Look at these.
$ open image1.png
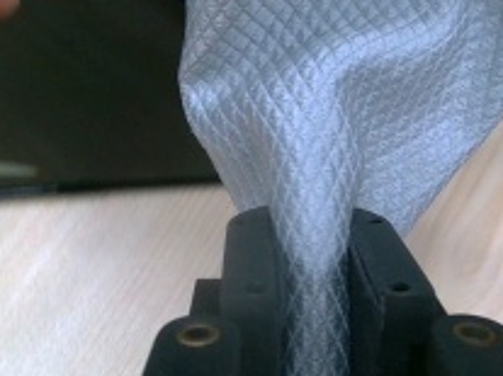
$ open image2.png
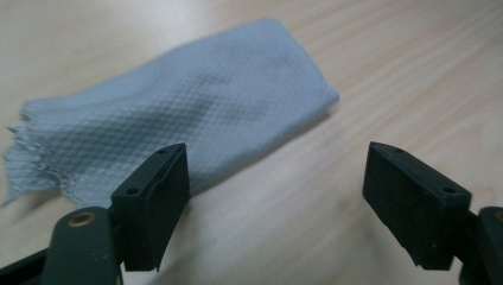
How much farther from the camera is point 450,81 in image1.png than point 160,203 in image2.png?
0.8 inches.
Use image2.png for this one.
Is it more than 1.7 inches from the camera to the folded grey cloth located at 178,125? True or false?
True.
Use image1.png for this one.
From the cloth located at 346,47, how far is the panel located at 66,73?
2.5 inches.
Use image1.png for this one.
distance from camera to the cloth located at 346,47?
3.2 inches.
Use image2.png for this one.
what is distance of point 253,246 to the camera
4.1 inches.
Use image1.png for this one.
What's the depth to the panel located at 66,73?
4.5 inches.
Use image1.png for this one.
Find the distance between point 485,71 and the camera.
3.7 inches.
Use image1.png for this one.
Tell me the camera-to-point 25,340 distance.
5.8 inches.
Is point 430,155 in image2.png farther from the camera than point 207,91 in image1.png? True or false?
True.
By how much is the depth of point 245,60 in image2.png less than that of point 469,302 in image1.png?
1.4 inches.
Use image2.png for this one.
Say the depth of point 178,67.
4.7 inches.
